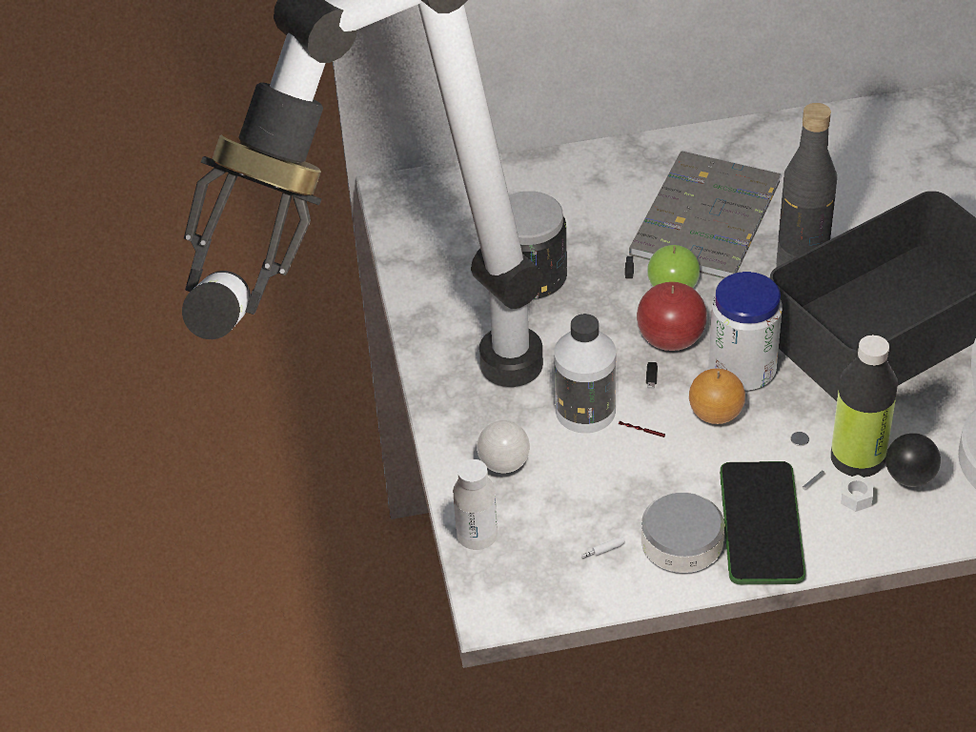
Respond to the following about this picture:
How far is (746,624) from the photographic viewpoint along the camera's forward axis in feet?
9.006

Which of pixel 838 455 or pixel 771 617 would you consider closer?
pixel 838 455

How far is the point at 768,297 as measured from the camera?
2.065m

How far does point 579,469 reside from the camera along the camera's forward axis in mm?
2066

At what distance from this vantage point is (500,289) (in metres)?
2.043

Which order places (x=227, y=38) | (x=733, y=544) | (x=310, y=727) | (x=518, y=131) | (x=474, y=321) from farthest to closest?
(x=227, y=38)
(x=310, y=727)
(x=518, y=131)
(x=474, y=321)
(x=733, y=544)

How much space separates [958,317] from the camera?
211.5 centimetres

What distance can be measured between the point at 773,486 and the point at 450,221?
566 mm

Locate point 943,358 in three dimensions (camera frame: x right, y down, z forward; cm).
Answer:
(51.1, -0.8, 215.2)

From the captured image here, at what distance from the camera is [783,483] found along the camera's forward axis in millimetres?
2029

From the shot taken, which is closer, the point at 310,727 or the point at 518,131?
the point at 518,131

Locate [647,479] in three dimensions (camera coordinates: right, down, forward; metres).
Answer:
(0.171, 0.122, 2.052)

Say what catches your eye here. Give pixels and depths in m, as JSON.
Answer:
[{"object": "bottle", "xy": [807, 189], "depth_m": 2.151}, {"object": "plug", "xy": [605, 546], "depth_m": 1.981}]

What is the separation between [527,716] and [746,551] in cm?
77.5

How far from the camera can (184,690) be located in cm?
270.9

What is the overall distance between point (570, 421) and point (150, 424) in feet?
3.798

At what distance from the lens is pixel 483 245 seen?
79.36 inches

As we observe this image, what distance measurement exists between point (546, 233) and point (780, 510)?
0.424 m
